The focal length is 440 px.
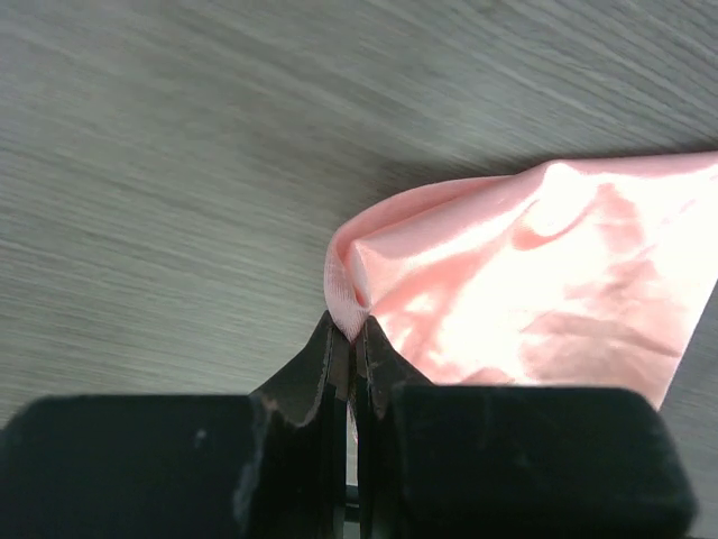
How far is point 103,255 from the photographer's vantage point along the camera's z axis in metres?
0.185

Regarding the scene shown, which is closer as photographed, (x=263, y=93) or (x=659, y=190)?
(x=263, y=93)

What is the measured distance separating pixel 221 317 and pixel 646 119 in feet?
0.686

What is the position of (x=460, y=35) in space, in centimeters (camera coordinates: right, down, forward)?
(3.7, -8.6, 16.0)

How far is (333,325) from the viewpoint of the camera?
0.436 ft

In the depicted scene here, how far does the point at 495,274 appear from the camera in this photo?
0.687ft

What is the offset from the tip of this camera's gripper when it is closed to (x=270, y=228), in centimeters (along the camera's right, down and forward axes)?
(-3.5, -3.7, 4.0)

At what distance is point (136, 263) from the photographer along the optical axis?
0.189m

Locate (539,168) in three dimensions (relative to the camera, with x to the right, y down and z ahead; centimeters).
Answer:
(7.6, -4.4, 18.7)

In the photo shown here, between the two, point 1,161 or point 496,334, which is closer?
point 1,161

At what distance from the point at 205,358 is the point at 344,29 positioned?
162 mm

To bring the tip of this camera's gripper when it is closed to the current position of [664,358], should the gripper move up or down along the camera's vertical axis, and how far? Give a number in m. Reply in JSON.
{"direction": "down", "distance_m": 0.033}

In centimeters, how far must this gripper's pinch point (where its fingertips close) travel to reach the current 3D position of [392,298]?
4.9

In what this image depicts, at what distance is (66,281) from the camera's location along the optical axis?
189 millimetres

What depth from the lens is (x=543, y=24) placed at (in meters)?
0.162

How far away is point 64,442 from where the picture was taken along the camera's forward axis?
3.2 centimetres

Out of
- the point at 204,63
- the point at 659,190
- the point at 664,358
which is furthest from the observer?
the point at 664,358

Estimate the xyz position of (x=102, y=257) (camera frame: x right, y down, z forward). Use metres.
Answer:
(-0.109, -0.006, 0.185)

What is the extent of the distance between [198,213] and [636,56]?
18.7cm

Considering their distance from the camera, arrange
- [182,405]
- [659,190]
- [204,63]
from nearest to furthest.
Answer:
[182,405]
[204,63]
[659,190]

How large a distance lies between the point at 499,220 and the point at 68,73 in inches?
6.76

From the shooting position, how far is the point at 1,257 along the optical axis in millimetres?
179

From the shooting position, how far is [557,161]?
0.615 ft

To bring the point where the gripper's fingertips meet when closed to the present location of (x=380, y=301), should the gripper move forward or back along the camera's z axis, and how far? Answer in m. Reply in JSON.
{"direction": "forward", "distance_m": 0.042}

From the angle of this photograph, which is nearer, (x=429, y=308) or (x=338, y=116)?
(x=338, y=116)

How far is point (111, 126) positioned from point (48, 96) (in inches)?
0.82
